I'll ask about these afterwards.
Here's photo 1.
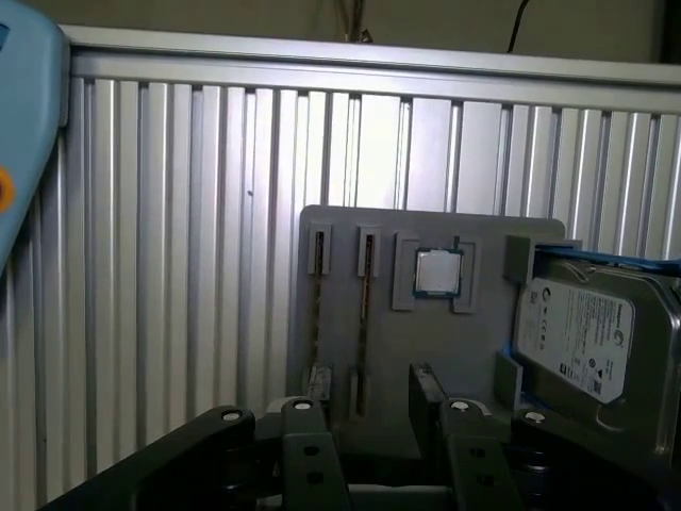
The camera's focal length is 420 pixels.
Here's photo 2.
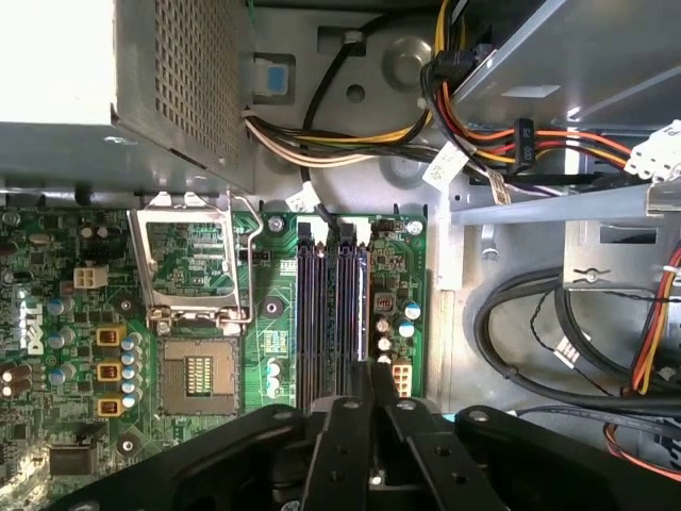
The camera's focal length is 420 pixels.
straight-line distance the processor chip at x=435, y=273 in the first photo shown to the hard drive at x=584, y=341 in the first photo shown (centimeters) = 11
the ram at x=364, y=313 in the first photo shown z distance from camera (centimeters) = 32
